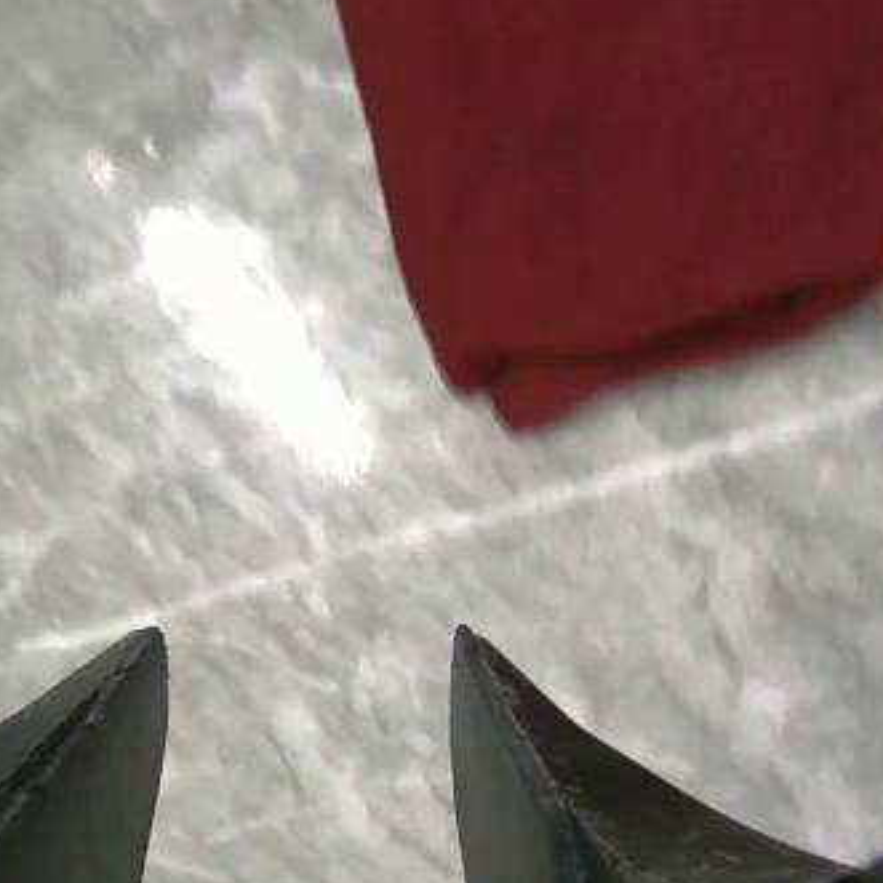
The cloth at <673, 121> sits 7.2 inches from the gripper's fingertips.
